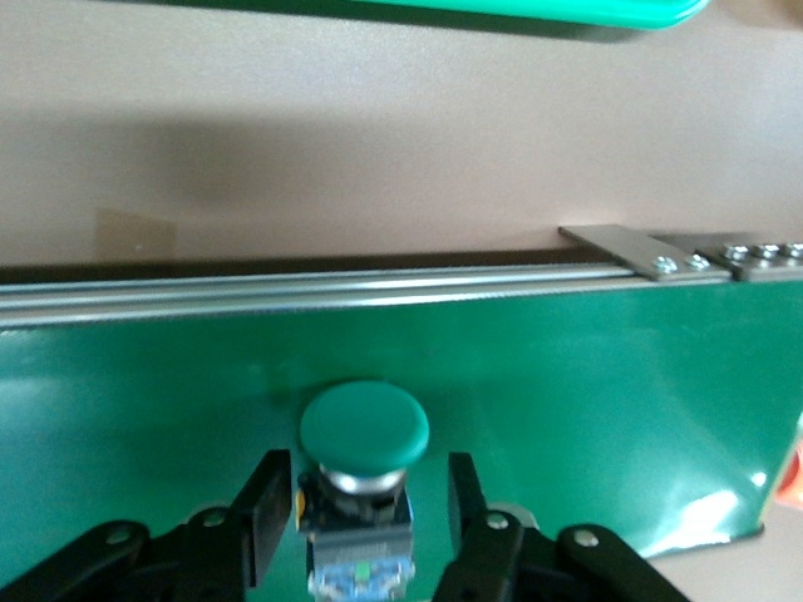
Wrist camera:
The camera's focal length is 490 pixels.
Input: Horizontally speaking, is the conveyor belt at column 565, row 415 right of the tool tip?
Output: yep
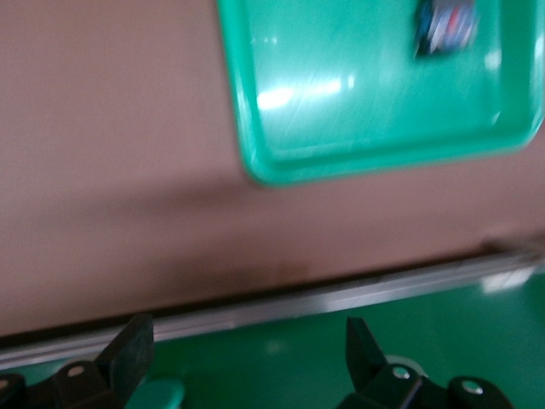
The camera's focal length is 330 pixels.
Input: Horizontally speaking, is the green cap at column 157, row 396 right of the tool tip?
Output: nope
